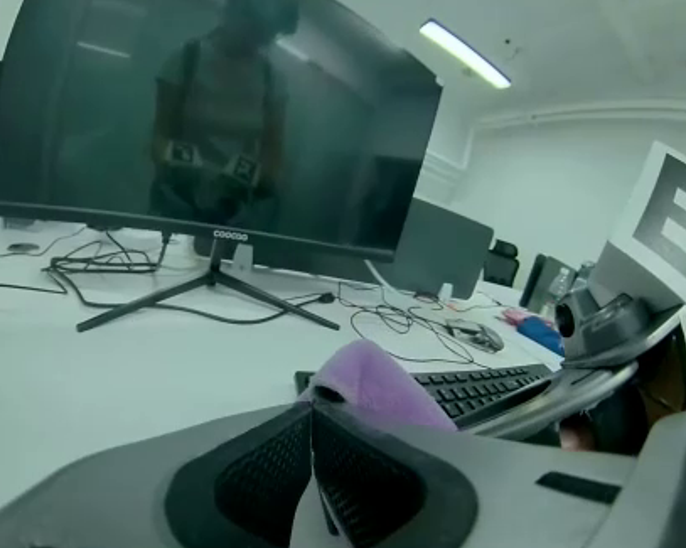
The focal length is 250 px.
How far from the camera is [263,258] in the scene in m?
0.54

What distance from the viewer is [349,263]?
2.033 feet

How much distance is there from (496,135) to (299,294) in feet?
13.62

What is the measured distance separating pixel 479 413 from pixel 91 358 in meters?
0.30

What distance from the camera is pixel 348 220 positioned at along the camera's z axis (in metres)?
0.40

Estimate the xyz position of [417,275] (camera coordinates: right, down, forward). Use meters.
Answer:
(0.202, 0.004, 0.694)

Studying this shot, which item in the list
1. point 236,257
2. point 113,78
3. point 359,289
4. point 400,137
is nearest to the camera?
point 113,78

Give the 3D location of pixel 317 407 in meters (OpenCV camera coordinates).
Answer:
(-0.010, 0.058, 0.102)

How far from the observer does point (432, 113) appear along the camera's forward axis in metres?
0.42

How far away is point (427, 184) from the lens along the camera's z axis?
389.7cm

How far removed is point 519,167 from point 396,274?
343.9cm

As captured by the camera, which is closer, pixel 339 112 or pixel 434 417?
pixel 434 417

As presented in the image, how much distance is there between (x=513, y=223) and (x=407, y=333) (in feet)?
11.09

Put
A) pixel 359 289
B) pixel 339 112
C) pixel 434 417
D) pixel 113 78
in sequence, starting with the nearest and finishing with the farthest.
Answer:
pixel 434 417
pixel 113 78
pixel 339 112
pixel 359 289

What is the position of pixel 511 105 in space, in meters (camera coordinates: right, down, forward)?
(2.385, -2.288, 2.899)

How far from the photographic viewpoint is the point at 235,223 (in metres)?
0.30

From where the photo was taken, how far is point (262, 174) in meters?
0.30

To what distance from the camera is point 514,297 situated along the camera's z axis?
4.008 ft

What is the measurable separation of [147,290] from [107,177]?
17.4cm

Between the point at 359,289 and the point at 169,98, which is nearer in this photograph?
the point at 169,98

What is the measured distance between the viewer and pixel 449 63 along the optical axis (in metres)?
2.69

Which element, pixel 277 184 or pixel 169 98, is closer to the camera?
pixel 169 98

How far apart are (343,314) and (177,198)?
312 millimetres
